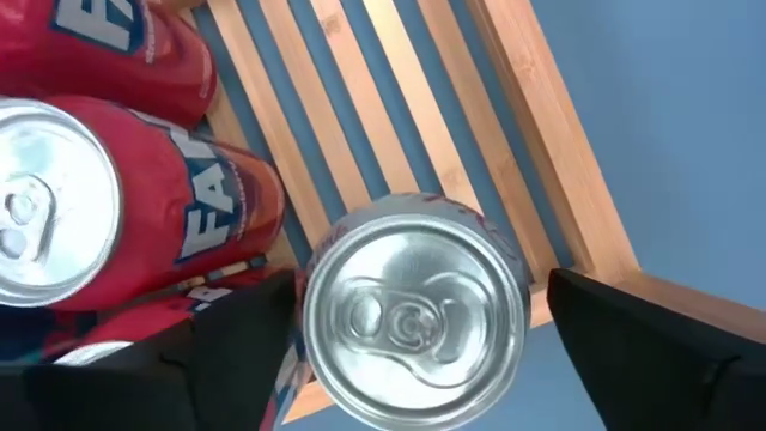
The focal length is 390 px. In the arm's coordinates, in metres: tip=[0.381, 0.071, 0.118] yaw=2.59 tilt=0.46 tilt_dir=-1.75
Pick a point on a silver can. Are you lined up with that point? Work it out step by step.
Silver can: at (412, 314)
Where the gripper would land: (422, 286)
Offset right in the picture ~ -0.001 m
Offset up in the picture ~ -0.006 m
Picture right, in the arm's axes = (cos(yaw), sin(yaw)) = (cos(2.59), sin(2.59)) = (-0.852, 0.524)
Picture up, in the arm's axes = (-sin(yaw), cos(yaw)) = (-0.524, -0.852)
Move = offset right * picture right + offset up * picture up = -0.001 * (-0.852, 0.524) + (-0.006) * (-0.524, -0.852) = (0.004, 0.005) m
Goal = tip + move = (0.381, 0.071) + (0.004, 0.005) = (0.385, 0.076) m
Distance to move = sqrt(0.004**2 + 0.005**2) = 0.006 m
Lined up (within 0.02 m)? 0.006 < 0.02, so yes
